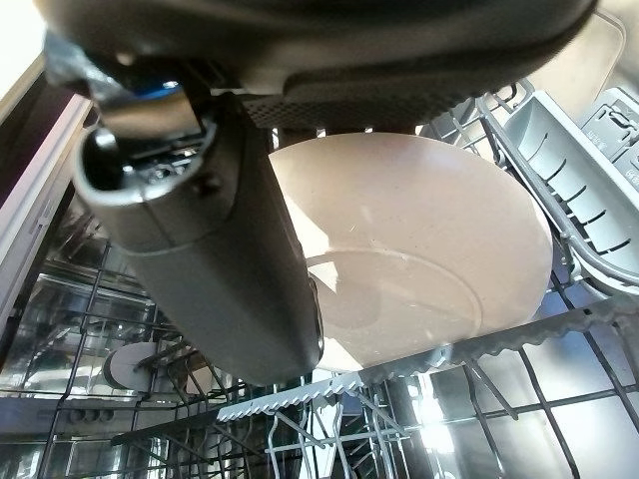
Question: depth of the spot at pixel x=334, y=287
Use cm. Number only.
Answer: 12.7

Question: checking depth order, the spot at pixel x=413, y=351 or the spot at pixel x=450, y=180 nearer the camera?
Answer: spot at pixel x=450, y=180

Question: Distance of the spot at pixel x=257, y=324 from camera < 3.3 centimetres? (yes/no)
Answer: no

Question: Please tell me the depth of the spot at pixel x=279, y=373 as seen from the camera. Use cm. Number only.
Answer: 9.8

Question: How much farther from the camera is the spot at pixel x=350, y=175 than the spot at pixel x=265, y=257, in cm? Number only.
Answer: 3.8

